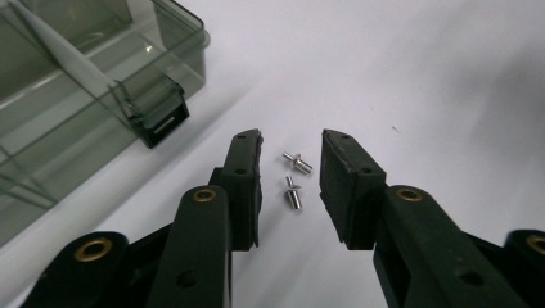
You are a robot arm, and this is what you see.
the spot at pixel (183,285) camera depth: 5.0 centimeters
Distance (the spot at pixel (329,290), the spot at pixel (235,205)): 7.4 centimeters
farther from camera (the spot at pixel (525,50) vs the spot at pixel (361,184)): the spot at pixel (525,50)
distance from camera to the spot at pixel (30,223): 11.8 centimeters
